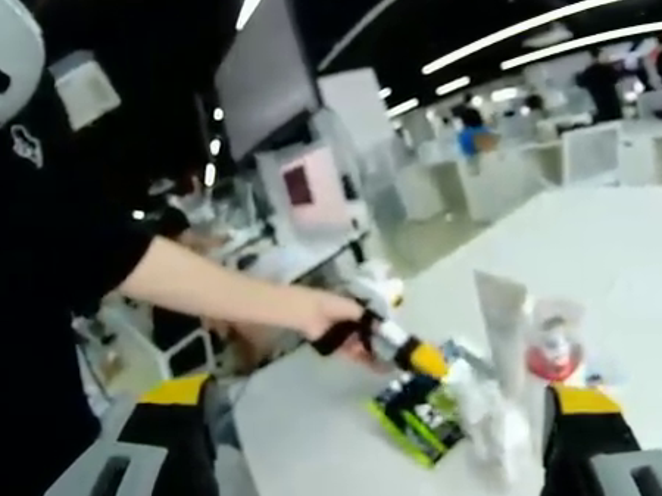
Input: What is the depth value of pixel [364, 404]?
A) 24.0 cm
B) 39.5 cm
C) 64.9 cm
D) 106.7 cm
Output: B) 39.5 cm
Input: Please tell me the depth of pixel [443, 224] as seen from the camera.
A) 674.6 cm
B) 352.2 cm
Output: B) 352.2 cm
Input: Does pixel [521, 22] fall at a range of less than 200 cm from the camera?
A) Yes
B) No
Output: B) No
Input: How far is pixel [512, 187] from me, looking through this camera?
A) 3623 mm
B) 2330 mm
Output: B) 2330 mm
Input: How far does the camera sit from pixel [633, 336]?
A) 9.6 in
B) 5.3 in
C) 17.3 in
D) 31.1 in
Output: A) 9.6 in
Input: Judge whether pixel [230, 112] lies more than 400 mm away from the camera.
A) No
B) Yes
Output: B) Yes
